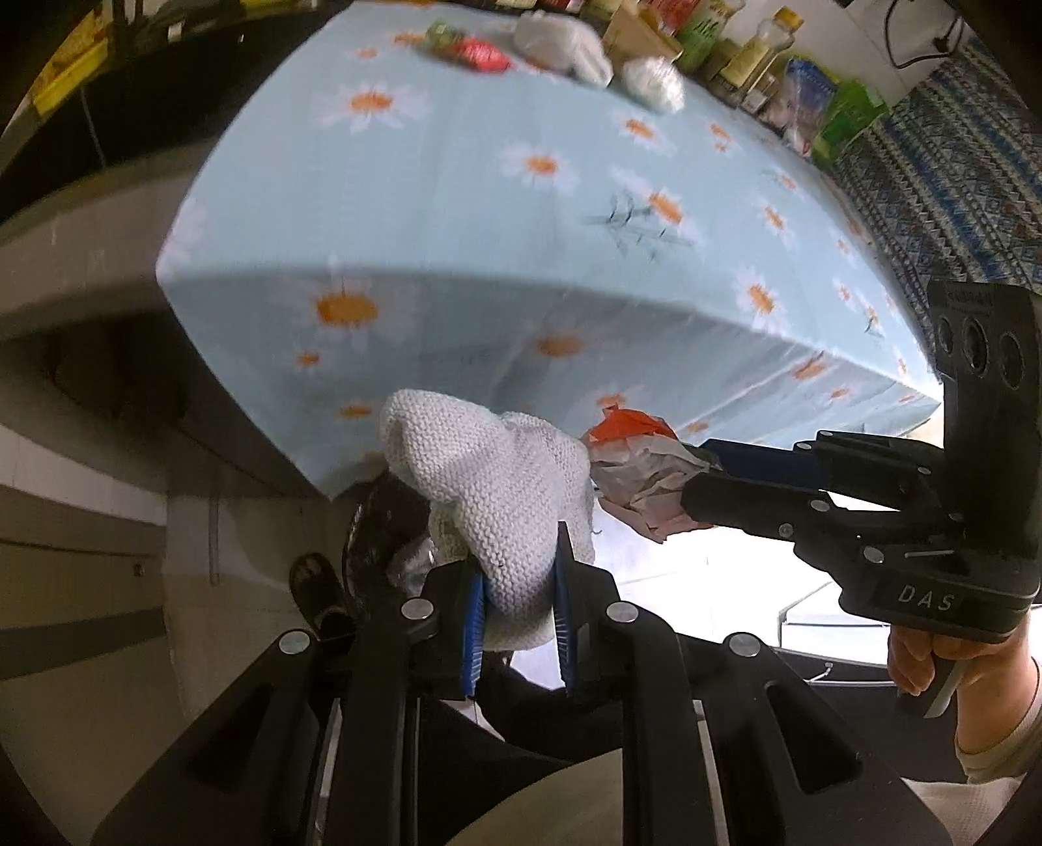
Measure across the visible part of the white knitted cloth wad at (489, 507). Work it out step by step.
Real size ≈ 5.4 cm
Edge pixels: (431, 537), (588, 459)
Apparent size = sqrt((588 - 431)^2 + (537 - 459)^2) = 175 px
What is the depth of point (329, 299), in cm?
13.9
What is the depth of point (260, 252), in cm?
11.2
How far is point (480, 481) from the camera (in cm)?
9.9
